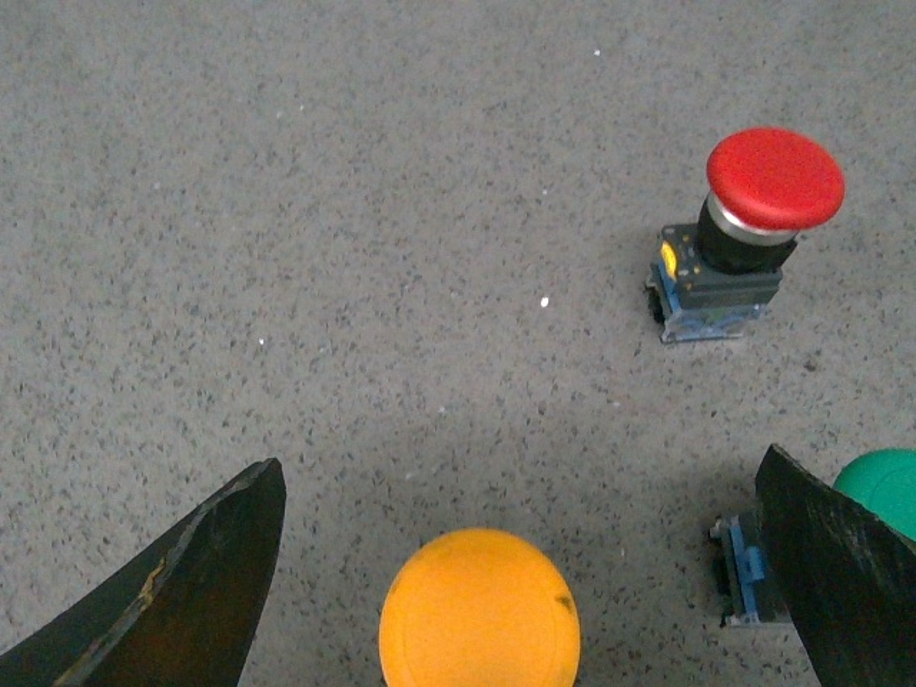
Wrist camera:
Question: If a level laser beam moves downward across the image from its top, which of the green button located at x=879, y=480 or the red button located at x=775, y=178 does it cross first?
Answer: the red button

Question: If your gaze crosses the photo side to side and lands on the yellow button located at x=478, y=614 later than the red button located at x=775, y=178, which edge is it heading toward, left or right?
Answer: left

Question: To stop the red button located at x=775, y=178 from being pushed sideways into the yellow button located at x=478, y=614, which side of the red button located at x=775, y=178 should a stopper go on, left or right, as the camera sees it?
Answer: left

Question: Would the yellow button located at x=478, y=614 need a longer hook than the red button located at x=775, y=178 to pull it in to the camera?
Answer: no

Question: From the wrist camera's view, which side of the green button located at x=879, y=480 faces away from the gripper: left or right?
Answer: right

Question: Sliding a ruler held flat across the picture from its bottom edge upward, which of the yellow button located at x=478, y=614 or the green button located at x=879, y=480 does the ruler reach first?
Answer: the yellow button

